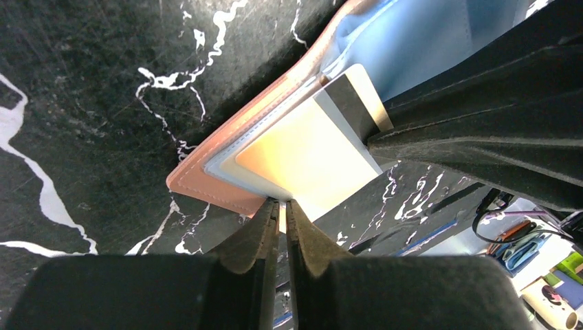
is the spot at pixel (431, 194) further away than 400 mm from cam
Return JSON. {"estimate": false}
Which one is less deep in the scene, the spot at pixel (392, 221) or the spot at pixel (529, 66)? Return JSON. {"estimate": "spot at pixel (529, 66)"}
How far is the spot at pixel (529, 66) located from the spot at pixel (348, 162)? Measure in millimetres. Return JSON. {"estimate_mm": 73}
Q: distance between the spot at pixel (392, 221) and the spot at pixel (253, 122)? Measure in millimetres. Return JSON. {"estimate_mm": 210}
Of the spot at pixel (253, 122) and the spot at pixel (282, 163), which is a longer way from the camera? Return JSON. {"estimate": "spot at pixel (282, 163)"}
